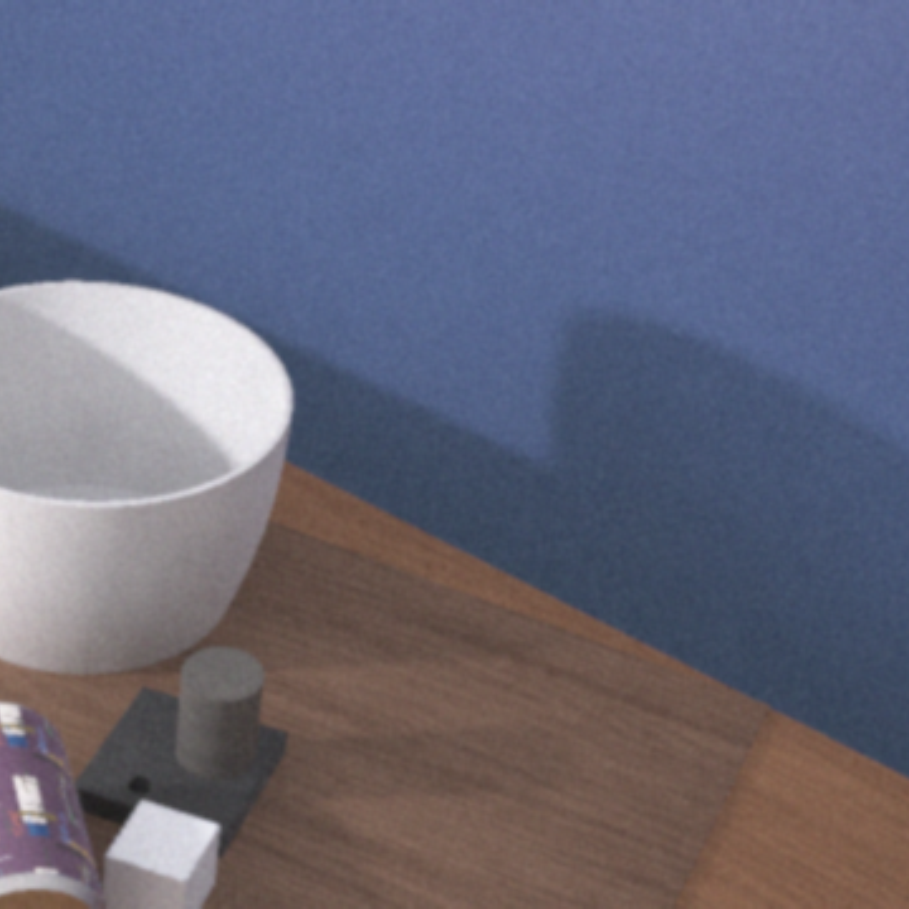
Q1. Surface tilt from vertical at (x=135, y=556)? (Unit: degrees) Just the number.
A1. 5

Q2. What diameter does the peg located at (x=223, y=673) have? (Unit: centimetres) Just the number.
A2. 3.7

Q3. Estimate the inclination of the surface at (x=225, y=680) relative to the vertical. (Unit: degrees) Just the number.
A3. 90

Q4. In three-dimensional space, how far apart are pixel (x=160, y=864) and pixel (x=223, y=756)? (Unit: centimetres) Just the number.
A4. 8.1

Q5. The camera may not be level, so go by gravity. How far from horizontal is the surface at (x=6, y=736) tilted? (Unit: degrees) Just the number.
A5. 13

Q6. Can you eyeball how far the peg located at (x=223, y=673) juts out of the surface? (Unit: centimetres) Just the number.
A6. 4.8

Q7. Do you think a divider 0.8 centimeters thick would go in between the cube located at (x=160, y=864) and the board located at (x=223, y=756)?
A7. Yes

